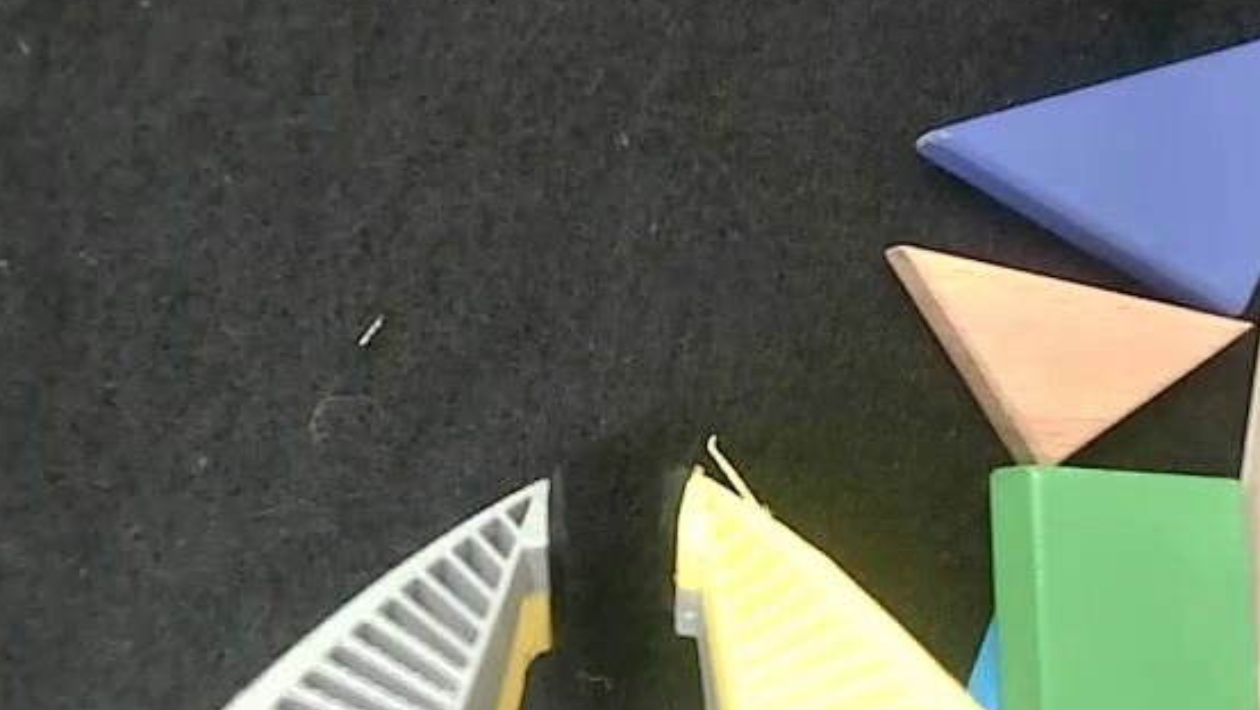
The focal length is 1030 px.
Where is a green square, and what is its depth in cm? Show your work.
Location: (1122, 608)
Edge pixels: (992, 622), (1251, 609)
Apparent size = √((1251 − 992)² + (622 − 609)²) = 259 px
True size ≈ 3.3 cm
Distance = focal length × true size ÷ apparent size = 1030 × 3.3 ÷ 259 = 13.1 cm
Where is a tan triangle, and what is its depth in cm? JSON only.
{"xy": [1054, 349], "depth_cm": 13.3}
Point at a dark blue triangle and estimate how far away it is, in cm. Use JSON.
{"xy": [1170, 167], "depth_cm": 13.7}
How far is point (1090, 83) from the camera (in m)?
0.14
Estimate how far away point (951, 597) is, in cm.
13.9
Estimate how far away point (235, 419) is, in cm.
13.3
